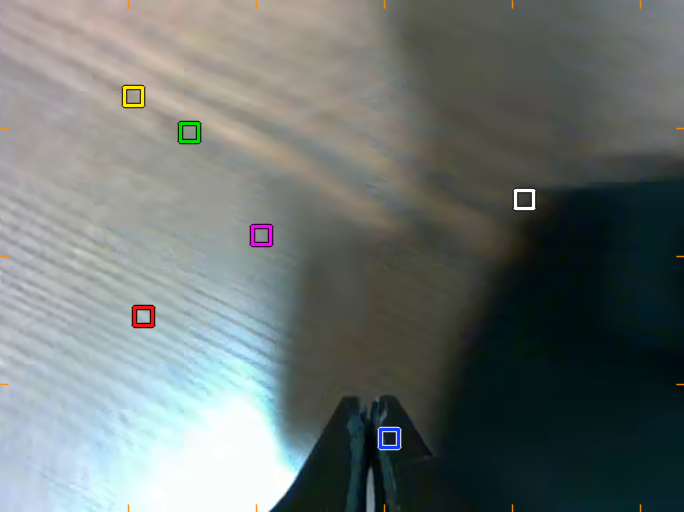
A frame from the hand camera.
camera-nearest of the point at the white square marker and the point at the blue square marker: point at the blue square marker
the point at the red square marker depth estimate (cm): 14.6
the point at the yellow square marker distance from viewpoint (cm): 15.2
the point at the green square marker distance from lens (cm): 15.0
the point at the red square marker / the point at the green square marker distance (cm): 5.9
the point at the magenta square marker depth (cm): 14.7
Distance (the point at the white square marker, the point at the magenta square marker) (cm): 8.5
